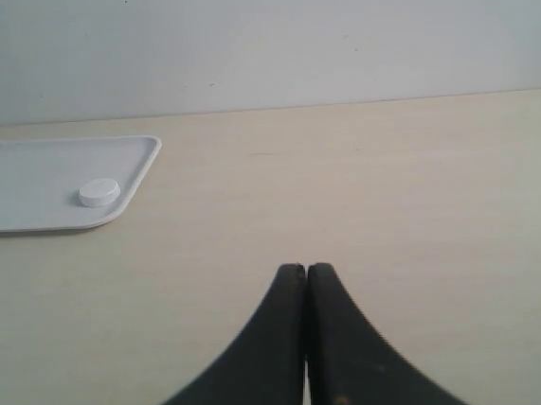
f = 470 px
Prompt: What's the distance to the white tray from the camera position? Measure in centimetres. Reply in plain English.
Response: From where the picture was taken, the white tray is about 58.8cm away.

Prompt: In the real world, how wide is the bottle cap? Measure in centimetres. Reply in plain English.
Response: The width across the bottle cap works out to 4.2cm.

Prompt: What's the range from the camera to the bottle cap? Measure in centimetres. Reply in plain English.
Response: The bottle cap is at a depth of 51.5cm.

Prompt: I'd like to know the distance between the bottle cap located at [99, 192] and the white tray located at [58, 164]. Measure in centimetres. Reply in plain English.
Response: Between the bottle cap and the white tray, the distance is 11.4cm.

